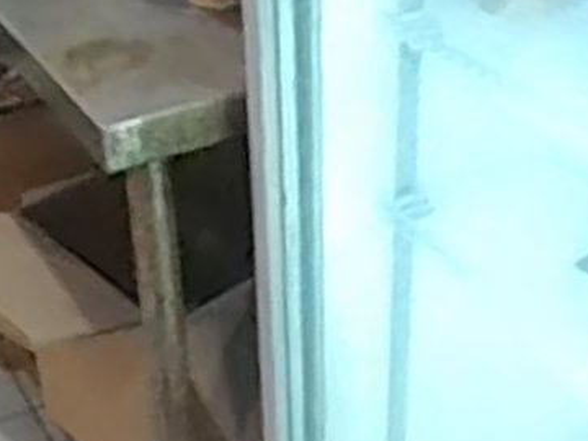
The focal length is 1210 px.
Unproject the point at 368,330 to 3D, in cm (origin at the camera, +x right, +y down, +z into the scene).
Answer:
(6.3, 9.6, 106.3)

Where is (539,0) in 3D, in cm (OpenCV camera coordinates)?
(16.9, -15.3, 87.6)

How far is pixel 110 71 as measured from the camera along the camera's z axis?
38.59 inches

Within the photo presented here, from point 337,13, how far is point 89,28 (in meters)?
0.25

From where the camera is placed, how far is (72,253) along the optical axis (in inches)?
54.08

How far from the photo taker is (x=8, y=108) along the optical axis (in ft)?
5.89

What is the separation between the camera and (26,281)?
1.30 meters

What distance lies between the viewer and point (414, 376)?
108.9 centimetres

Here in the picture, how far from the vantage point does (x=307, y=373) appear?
42.04 inches

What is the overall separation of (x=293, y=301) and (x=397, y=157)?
14.9 cm

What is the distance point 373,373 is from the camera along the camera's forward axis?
1080 millimetres

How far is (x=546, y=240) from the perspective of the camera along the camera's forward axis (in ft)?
3.47

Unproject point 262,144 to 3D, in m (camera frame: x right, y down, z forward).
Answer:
(-0.025, -0.058, 0.933)

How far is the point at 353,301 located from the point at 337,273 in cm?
3.4

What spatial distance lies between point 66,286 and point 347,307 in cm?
41.4

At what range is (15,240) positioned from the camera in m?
1.33

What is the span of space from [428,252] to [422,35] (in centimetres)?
19.7
